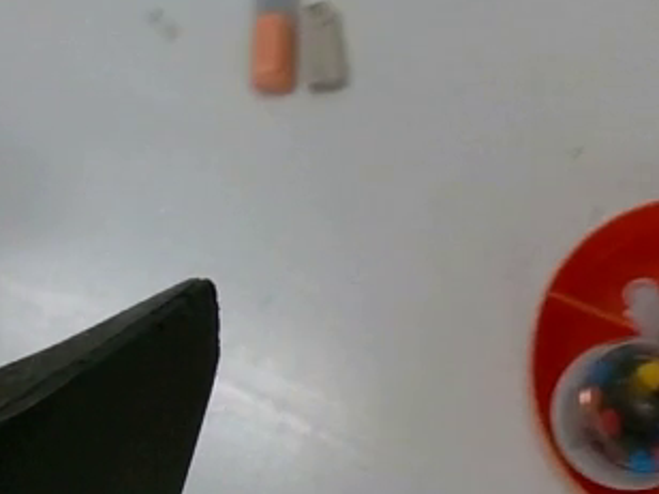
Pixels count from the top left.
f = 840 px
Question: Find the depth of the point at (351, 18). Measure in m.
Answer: 0.508m

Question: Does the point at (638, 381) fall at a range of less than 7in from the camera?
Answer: No

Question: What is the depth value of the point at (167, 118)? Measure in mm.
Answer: 505mm

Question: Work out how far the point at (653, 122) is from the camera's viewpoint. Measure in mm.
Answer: 457mm

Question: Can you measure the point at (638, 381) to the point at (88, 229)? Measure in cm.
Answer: 33.1cm

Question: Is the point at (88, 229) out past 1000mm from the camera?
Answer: No

